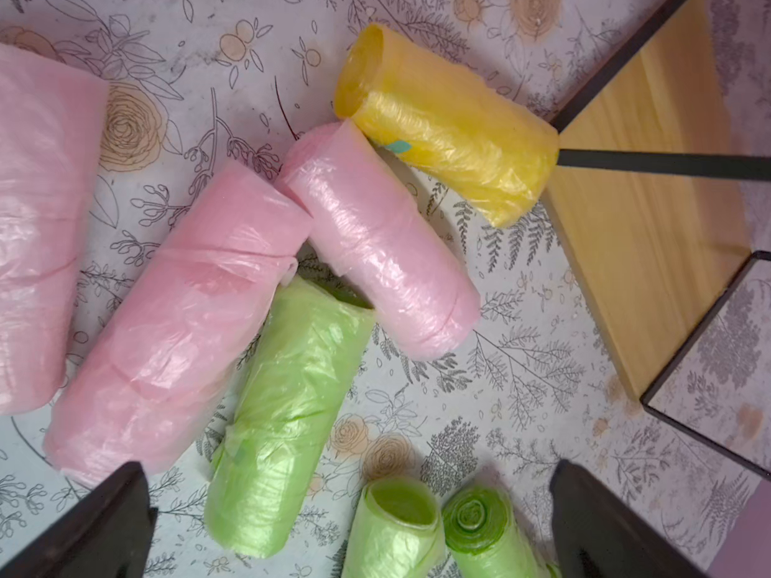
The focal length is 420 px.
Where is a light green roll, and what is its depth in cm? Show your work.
Position in the image: (395, 539)
Edge pixels: (350, 533), (443, 554)
Apparent span = sqrt((443 - 350)^2 + (554 - 533)^2) = 95 px
Real span: about 6.2 cm
Depth = focal length * real span / apparent span = 420 * 6.2 / 95 = 27.4 cm
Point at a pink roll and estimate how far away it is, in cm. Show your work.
Position in the image: (375, 240)
Edge pixels: (298, 141), (459, 344)
Apparent span = sqrt((459 - 298)^2 + (344 - 141)^2) = 259 px
Real span: about 14.0 cm
Depth = focal length * real span / apparent span = 420 * 14.0 / 259 = 22.7 cm
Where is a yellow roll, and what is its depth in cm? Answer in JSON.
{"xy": [416, 100], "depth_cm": 20.9}
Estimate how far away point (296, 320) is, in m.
0.212
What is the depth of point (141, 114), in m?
0.199
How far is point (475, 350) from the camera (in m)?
0.314
